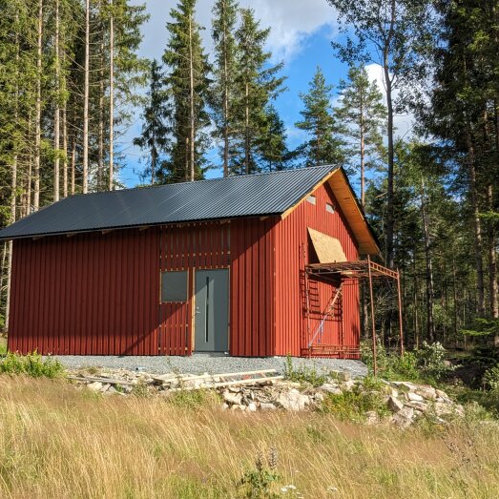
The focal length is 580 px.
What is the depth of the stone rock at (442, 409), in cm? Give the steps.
Edges: (434, 408), (454, 408)
Real size ≈ 35.8 cm
Apparent size = 454 - 434 = 20 px
Depth = focal length × real size / apparent size = 580 × 35.8 / 20 = 1038.2 cm
